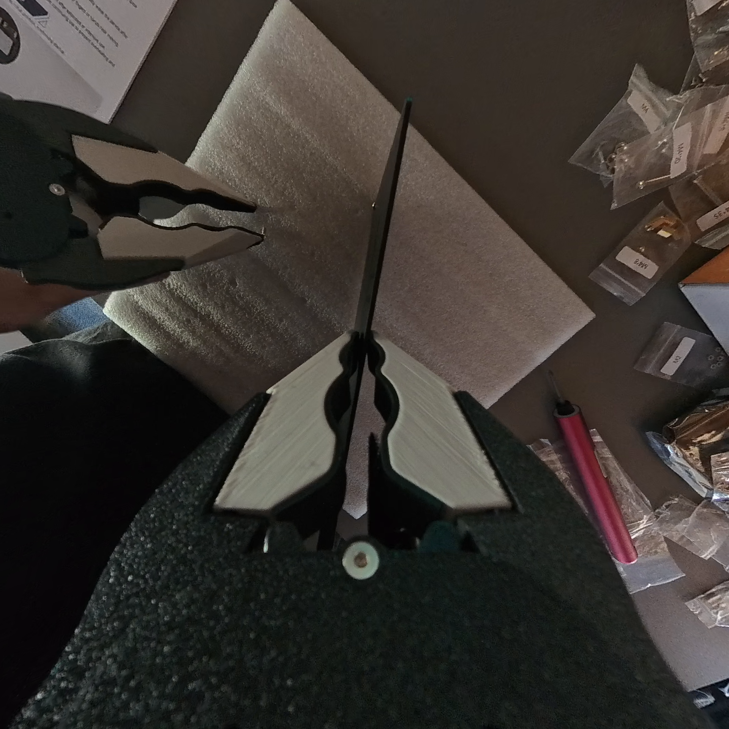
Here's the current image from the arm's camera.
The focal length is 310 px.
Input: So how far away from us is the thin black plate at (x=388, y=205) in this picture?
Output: 11.6 cm.
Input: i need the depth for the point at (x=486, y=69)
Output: 20.4 cm.
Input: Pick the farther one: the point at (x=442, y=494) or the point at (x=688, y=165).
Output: The point at (x=688, y=165).
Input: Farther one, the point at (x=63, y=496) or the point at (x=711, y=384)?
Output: The point at (x=711, y=384).
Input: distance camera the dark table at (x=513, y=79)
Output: 20.4 cm.
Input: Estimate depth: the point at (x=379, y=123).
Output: 21.7 cm.
